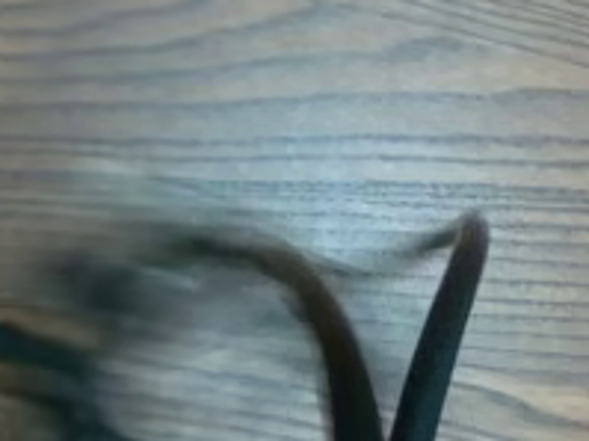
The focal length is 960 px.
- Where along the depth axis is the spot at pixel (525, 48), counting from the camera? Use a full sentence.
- The depth of the spot at pixel (525, 48) is 36.2 centimeters.
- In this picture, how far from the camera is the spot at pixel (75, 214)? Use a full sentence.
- The spot at pixel (75, 214) has a depth from the camera of 32.7 centimeters.
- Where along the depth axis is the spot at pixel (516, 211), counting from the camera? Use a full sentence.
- The camera sees the spot at pixel (516, 211) at a depth of 35.6 centimeters.
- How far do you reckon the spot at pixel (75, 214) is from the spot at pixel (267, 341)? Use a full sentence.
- As the crow flies, the spot at pixel (75, 214) to the spot at pixel (267, 341) is 7.6 centimeters.
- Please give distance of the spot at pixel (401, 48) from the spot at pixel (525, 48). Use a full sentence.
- A string stretched from the spot at pixel (401, 48) to the spot at pixel (525, 48) would measure 4.9 centimeters.
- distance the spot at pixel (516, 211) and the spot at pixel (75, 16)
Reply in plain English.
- Straight-line distance, the spot at pixel (516, 211) to the spot at pixel (75, 16): 16.8 centimeters.
